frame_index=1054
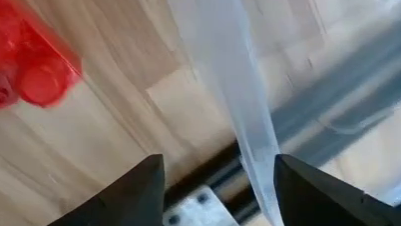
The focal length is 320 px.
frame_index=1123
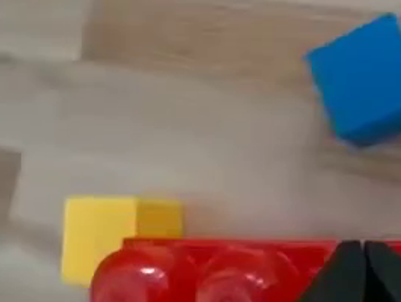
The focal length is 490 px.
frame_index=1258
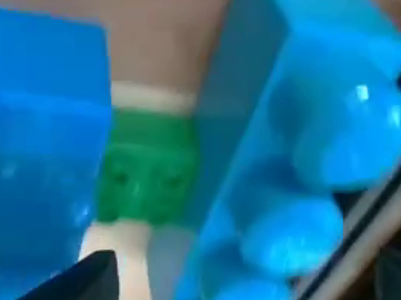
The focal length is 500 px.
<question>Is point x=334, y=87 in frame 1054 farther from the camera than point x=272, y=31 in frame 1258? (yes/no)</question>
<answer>Yes.</answer>
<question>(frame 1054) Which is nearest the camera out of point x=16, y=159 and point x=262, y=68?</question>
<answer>Point x=16, y=159.</answer>
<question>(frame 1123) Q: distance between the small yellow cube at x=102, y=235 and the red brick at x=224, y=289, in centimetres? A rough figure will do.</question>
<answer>7 cm.</answer>
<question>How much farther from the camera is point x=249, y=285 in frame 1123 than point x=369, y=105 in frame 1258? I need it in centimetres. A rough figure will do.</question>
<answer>2 cm.</answer>
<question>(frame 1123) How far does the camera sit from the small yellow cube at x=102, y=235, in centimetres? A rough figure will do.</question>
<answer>18 cm.</answer>
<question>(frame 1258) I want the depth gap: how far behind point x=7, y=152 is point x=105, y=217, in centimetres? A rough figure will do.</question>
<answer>5 cm.</answer>
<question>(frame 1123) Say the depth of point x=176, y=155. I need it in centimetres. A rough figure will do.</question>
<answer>21 cm.</answer>
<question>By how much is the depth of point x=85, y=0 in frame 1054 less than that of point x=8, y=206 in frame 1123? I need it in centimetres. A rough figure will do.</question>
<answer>4 cm.</answer>
